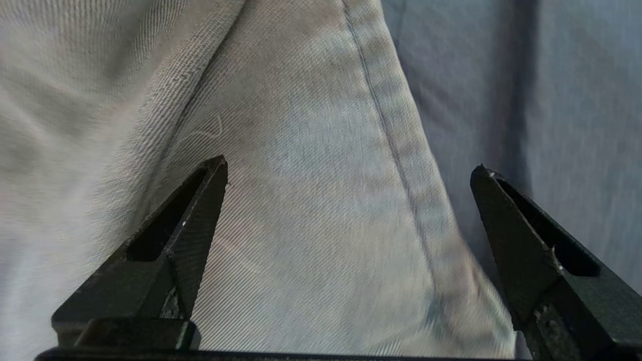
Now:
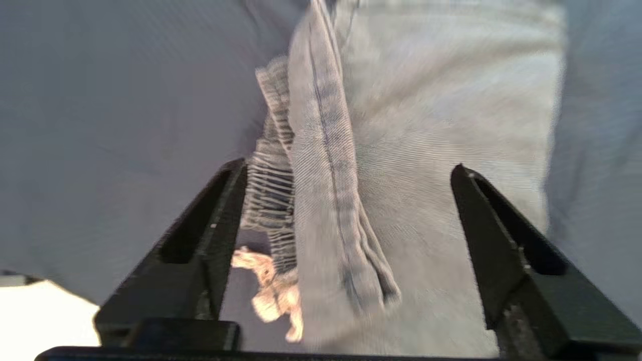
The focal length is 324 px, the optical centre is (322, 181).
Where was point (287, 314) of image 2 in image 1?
out of view
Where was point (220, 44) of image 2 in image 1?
out of view
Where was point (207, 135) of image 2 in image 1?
out of view
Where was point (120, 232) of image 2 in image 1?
out of view
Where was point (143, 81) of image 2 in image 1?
out of view
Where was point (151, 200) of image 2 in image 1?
out of view
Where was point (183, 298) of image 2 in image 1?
on the gripper
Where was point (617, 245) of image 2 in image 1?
out of view
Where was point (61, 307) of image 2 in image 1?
out of view
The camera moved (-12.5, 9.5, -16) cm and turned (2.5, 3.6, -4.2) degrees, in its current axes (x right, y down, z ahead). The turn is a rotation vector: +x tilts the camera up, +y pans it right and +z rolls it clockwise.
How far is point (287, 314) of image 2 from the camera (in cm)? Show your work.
Match in image 1: out of view, so can't triangulate
Depth ~ 29.3 cm
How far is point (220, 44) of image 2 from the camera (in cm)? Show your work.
Match in image 1: out of view, so can't triangulate
Depth ~ 32.5 cm
